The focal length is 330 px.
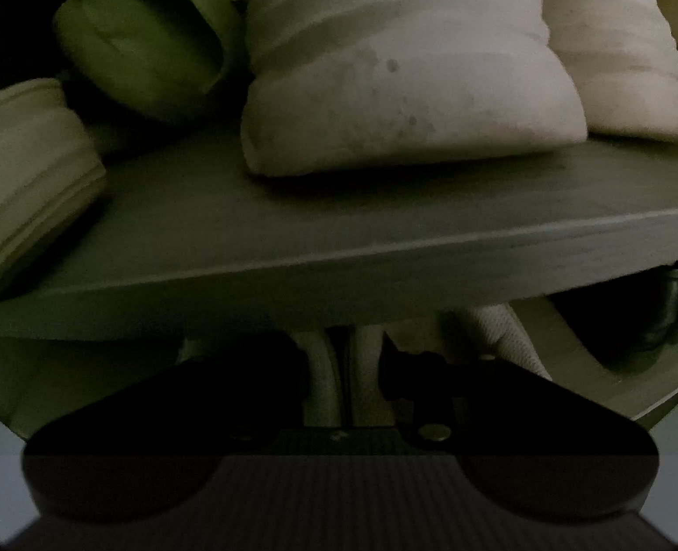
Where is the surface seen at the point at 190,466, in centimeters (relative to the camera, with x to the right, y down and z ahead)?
(-2.7, 3.4, 4.7)

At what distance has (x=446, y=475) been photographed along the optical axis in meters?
0.046

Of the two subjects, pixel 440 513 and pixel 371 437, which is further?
pixel 371 437

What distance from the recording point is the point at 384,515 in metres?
0.039

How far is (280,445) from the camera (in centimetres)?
5.6

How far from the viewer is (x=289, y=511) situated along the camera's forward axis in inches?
1.55

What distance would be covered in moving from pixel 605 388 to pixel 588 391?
0.058ft

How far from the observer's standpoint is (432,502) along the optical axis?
40 mm

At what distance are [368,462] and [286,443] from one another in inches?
0.64

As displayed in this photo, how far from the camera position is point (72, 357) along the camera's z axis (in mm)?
235

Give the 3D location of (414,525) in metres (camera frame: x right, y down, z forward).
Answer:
(0.011, 0.036, 0.036)

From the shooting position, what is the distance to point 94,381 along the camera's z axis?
22.0 centimetres

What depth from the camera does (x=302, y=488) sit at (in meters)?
0.044

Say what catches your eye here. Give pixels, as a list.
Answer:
- green sandal (142, 59)
